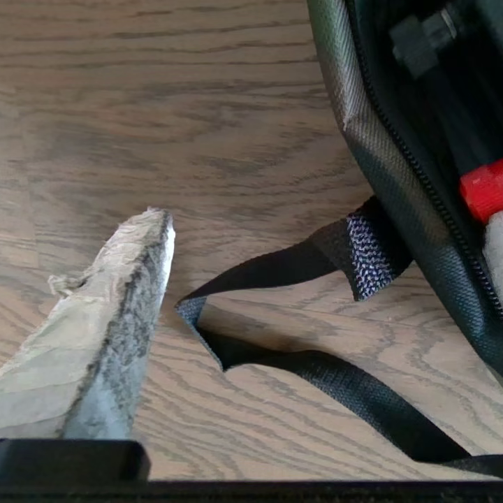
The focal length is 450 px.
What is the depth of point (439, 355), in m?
0.271
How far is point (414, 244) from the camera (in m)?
0.127
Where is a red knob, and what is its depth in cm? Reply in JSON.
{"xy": [492, 189], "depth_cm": 10.9}
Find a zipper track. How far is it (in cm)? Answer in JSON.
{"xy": [436, 201], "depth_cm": 12.2}
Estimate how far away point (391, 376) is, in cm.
28.3
